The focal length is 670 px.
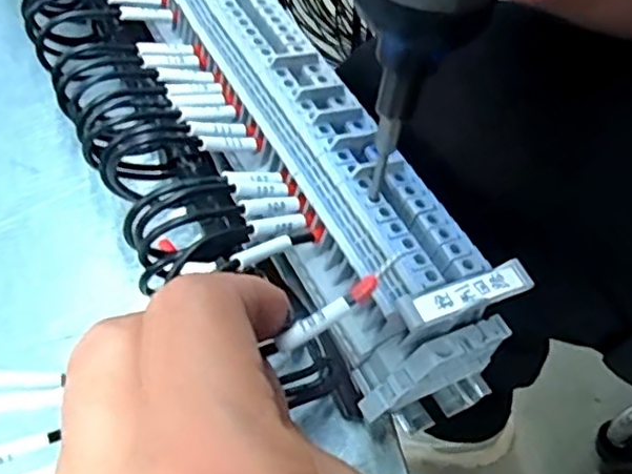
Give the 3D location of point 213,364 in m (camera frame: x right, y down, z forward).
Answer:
(-0.018, 0.022, 0.119)

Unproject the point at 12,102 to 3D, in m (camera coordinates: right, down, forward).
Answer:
(-0.138, -0.061, 0.309)

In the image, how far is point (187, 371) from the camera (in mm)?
117

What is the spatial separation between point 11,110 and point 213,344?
231mm

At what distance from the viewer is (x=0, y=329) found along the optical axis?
0.784 ft

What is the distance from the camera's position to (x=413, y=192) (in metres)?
0.211

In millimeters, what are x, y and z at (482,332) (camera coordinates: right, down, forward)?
(50, 29, 201)

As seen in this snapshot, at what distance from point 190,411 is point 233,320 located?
23 millimetres

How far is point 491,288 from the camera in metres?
0.192

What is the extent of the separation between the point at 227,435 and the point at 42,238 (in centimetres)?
18.2

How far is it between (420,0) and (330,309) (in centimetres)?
7.9

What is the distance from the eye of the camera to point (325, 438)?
215 millimetres

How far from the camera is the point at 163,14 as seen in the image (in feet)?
0.922

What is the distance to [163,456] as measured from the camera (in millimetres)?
107

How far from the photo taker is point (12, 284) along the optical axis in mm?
251

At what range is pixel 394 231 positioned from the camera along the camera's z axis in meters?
0.198
